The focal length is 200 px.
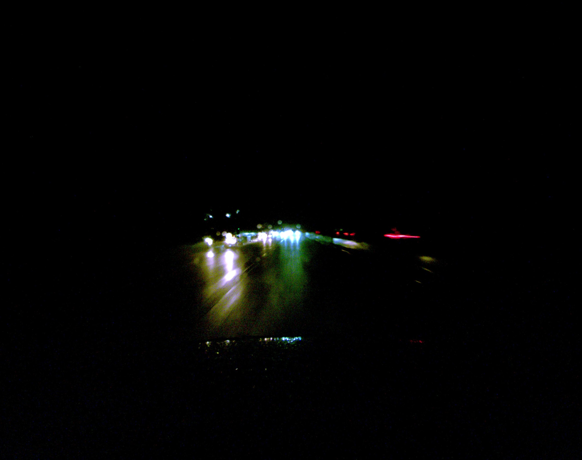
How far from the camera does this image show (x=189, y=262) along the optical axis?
39.8 feet

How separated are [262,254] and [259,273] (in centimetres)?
672

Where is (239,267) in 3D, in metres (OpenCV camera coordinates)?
(-2.47, 1.67, 9.66)

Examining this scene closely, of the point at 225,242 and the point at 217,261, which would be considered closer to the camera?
the point at 217,261

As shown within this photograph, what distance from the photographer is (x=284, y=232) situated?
79569mm

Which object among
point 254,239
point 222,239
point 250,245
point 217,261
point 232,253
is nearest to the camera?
point 217,261

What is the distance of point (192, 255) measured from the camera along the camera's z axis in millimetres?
15384

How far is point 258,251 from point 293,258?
5676 mm

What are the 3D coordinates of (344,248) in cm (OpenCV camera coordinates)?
(358, 109, 1401)

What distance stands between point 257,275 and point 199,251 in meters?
13.2

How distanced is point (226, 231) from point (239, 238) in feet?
10.7

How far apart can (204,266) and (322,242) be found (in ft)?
52.6

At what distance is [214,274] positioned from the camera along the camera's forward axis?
8.21 m

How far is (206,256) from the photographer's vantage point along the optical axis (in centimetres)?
1440

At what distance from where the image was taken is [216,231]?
2061 centimetres

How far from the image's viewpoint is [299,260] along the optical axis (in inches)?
429

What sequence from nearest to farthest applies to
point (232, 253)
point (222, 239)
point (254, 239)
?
point (232, 253)
point (222, 239)
point (254, 239)

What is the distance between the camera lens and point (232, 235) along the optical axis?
20877 mm

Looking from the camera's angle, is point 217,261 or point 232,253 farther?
point 232,253

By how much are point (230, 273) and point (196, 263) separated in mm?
4101

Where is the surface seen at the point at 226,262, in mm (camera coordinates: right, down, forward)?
(-3726, 1678, 11554)

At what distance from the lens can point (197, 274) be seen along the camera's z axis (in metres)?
8.42
